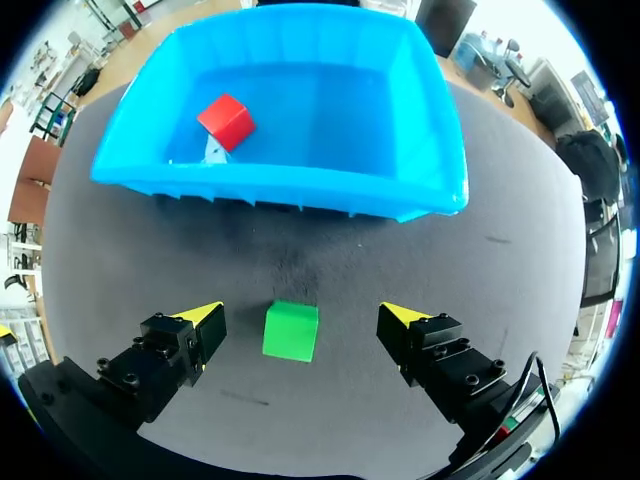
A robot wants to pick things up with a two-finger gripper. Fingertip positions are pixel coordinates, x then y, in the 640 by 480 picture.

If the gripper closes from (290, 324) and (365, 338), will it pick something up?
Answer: No

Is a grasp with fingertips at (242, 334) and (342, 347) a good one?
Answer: Yes

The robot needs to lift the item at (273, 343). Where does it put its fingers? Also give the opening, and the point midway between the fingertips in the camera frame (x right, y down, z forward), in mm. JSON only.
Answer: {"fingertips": [[255, 318], [332, 330]], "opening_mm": 52, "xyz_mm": [-10, 61, 132]}

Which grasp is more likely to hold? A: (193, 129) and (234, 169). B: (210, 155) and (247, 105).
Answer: B

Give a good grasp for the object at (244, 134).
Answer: [[213, 170], [249, 95]]

